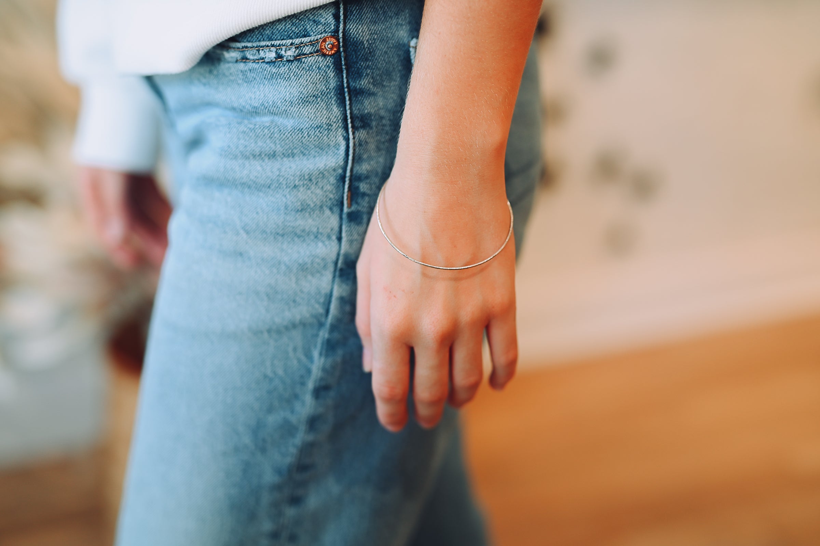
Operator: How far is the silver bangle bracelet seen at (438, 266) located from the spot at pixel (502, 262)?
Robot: 37 mm
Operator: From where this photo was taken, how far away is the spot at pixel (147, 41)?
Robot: 344 mm
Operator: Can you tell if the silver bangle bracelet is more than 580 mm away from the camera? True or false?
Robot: false
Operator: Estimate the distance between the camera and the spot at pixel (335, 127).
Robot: 318 mm
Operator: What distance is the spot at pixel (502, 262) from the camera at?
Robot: 331 mm
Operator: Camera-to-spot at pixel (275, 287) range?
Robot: 343 mm
